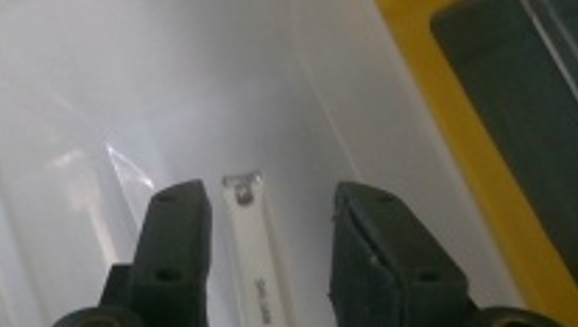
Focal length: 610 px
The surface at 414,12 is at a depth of 0.185 m.
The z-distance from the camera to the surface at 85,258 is 0.189 m.
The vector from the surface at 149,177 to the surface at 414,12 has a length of 0.096 m.
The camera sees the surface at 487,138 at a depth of 0.179 m.
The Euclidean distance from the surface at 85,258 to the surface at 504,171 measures 0.129 m.
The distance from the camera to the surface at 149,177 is 0.195 m.
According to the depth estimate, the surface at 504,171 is 0.177 m from the camera.
